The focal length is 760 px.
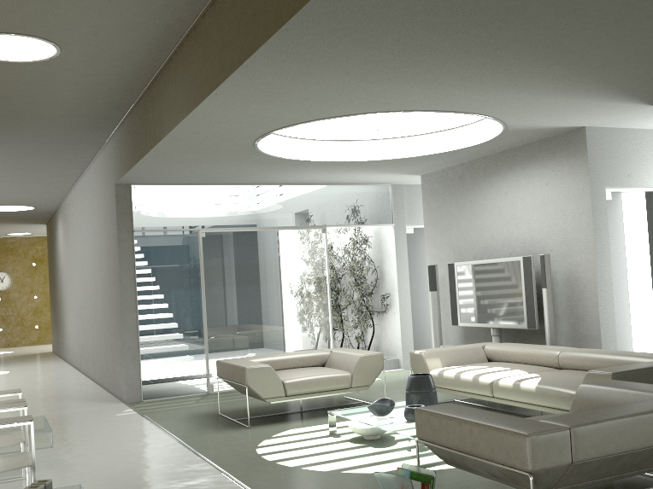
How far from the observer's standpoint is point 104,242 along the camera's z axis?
10.4m

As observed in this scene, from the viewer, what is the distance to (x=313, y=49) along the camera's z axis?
451 centimetres

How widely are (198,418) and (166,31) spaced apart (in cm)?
397

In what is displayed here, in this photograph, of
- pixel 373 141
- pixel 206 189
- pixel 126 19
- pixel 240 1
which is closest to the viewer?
pixel 240 1

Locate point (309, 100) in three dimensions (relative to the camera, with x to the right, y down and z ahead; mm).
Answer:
(-125, -1091, 5751)

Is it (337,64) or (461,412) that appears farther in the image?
(337,64)

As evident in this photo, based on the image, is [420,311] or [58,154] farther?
[420,311]

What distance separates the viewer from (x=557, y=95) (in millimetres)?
6032

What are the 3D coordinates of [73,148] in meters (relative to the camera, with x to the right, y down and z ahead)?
(-3.32, -1.27, 10.10)

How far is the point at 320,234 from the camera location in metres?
10.5

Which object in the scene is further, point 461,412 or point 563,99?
point 563,99

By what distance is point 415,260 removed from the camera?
11.3 metres

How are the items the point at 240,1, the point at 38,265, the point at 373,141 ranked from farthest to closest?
the point at 38,265 > the point at 373,141 > the point at 240,1

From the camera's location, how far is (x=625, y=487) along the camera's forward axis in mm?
4383

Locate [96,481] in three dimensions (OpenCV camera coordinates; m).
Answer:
(-1.64, 1.69, 5.42)

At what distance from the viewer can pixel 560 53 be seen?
4.87 m

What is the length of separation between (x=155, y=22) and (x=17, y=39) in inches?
58.0

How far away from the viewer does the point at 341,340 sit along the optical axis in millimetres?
12809

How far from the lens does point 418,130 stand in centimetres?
854

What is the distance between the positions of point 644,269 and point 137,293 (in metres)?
5.92

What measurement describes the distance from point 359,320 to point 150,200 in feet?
12.0

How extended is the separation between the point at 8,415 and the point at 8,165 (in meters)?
3.92

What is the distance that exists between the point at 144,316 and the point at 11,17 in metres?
4.80
